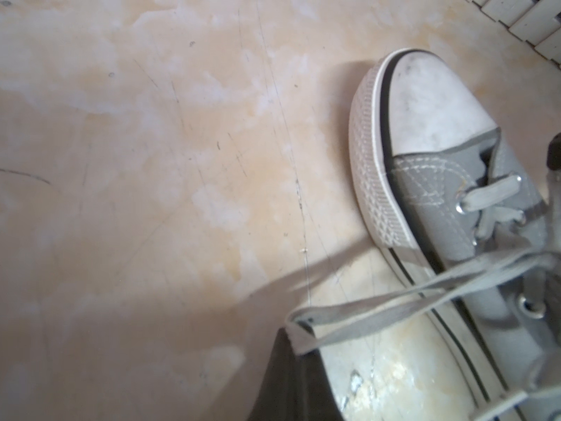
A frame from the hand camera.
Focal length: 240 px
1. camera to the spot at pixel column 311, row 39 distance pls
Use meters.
0.148 m
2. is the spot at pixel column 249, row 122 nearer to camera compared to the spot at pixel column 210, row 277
no
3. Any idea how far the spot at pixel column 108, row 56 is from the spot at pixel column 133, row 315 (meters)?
0.111 m
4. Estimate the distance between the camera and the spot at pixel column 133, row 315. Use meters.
0.092 m
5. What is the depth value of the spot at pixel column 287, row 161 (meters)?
0.123 m
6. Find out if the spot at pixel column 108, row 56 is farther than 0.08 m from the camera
yes
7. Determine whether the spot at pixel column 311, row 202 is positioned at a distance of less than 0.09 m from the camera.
no
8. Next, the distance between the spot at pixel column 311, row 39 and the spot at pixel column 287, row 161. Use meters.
0.083 m
